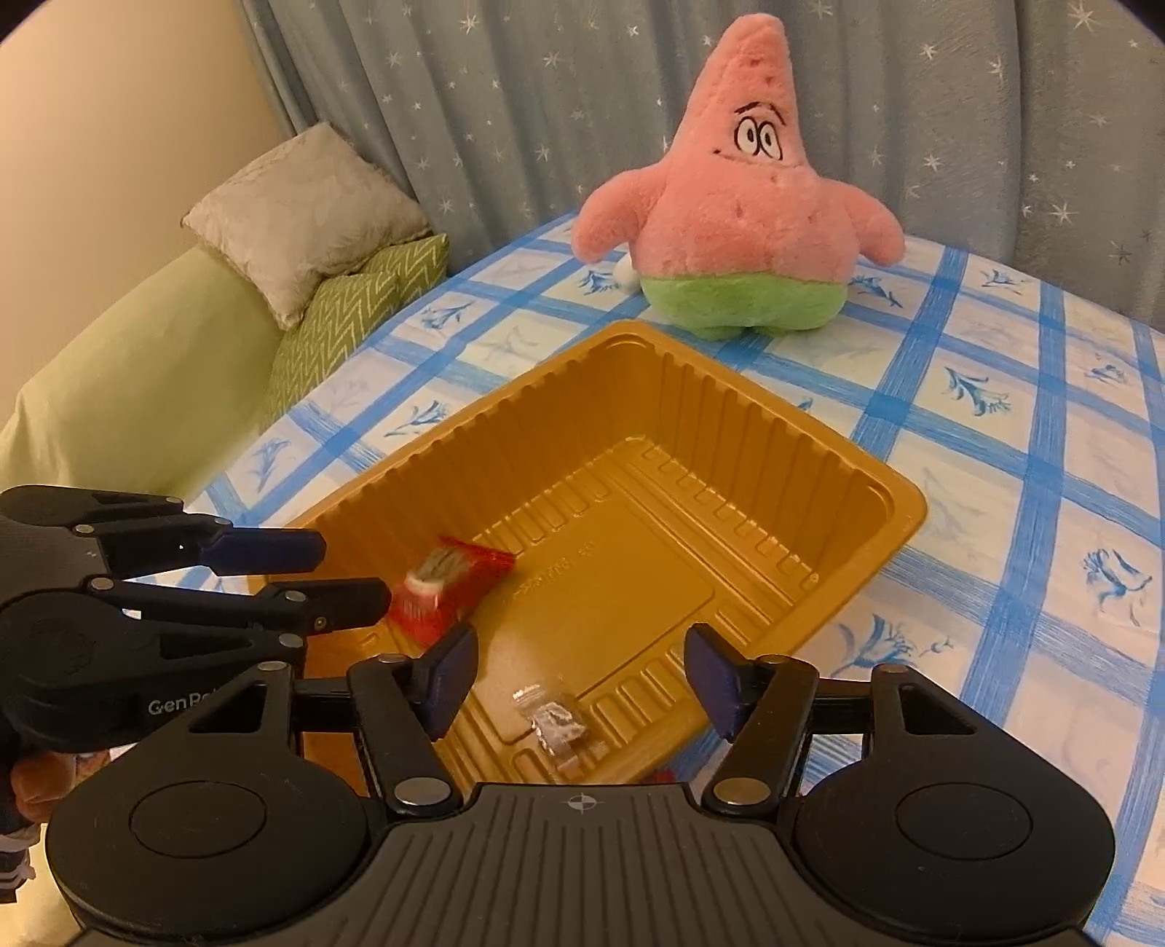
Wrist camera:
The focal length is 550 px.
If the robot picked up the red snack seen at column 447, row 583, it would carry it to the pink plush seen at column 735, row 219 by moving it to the right in the frame.
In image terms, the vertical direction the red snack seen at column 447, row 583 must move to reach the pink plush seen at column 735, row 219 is up.
